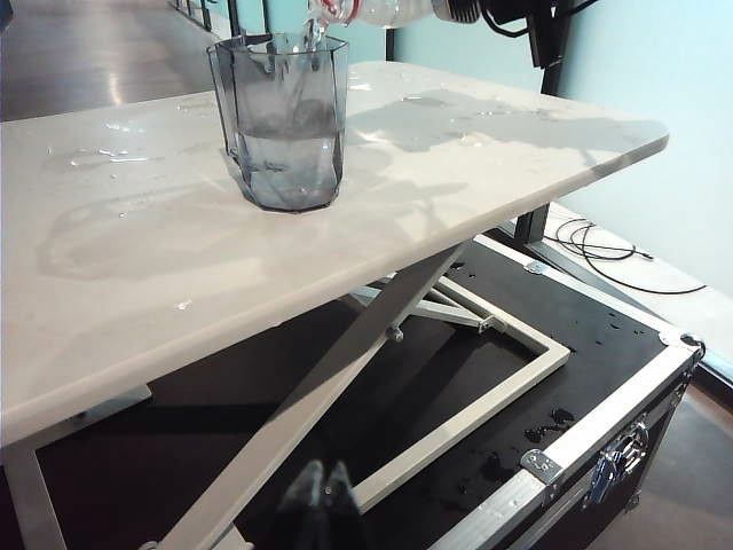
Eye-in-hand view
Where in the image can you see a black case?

(596, 447)

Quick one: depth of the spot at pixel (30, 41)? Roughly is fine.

201 inches

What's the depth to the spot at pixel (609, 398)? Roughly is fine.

25 inches

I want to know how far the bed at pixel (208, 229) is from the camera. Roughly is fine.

I can't answer that: there isn't a bed in the photo.

